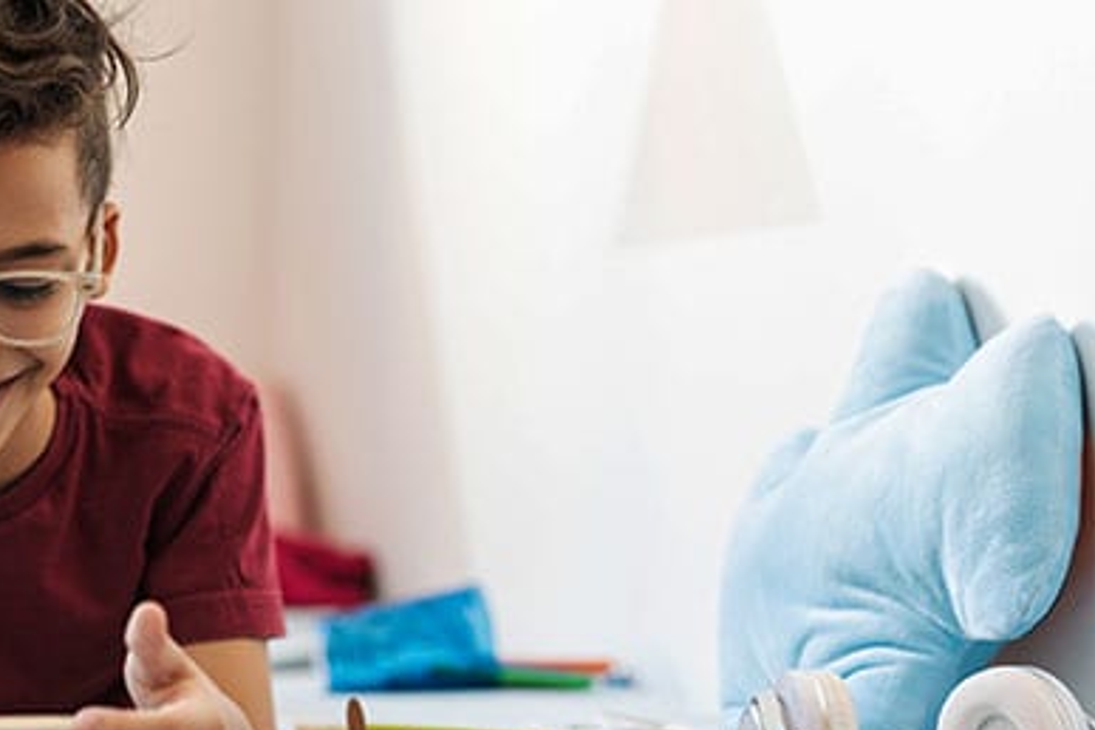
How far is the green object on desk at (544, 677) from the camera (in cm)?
199.0
